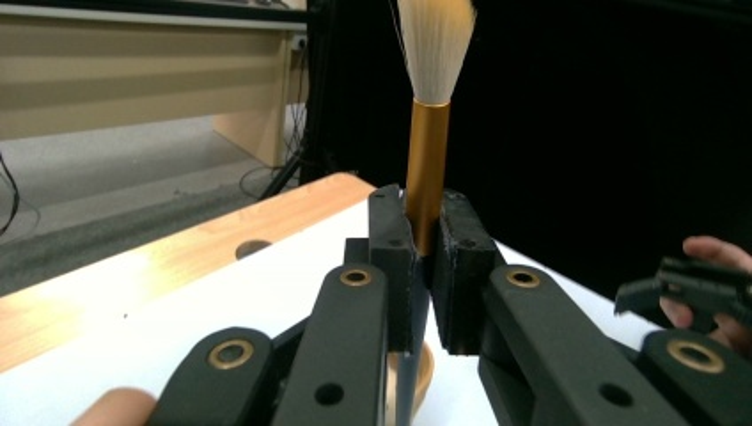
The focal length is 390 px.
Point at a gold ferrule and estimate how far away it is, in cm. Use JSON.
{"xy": [430, 128], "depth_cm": 8.7}
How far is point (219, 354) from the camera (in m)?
0.060
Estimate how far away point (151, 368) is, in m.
0.288
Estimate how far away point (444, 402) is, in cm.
31.2
